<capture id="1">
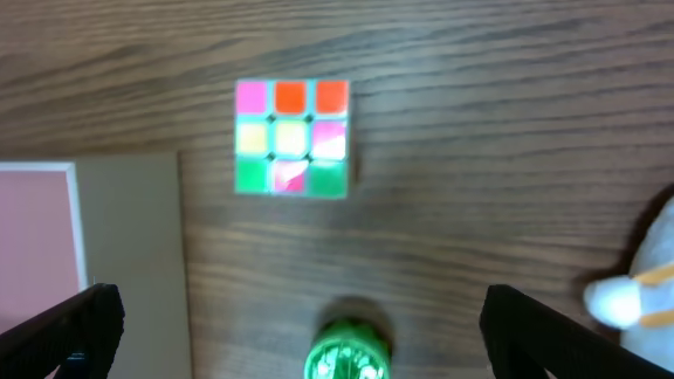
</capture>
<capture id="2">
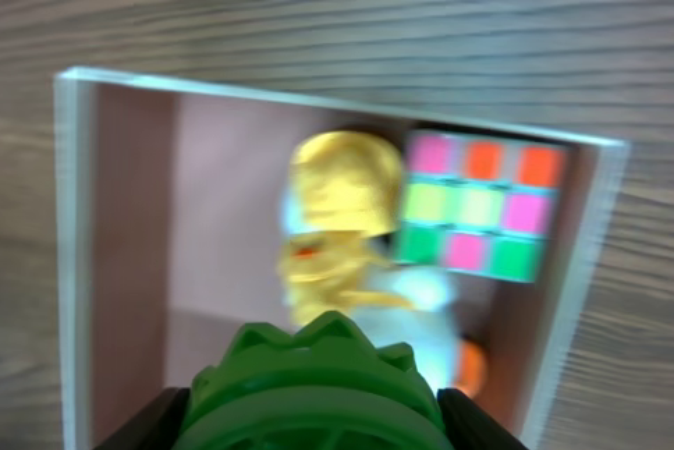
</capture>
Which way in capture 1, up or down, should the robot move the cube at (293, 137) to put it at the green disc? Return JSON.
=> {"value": "down"}
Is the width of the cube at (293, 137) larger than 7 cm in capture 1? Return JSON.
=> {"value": false}
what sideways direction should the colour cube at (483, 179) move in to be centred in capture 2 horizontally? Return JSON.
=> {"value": "left"}
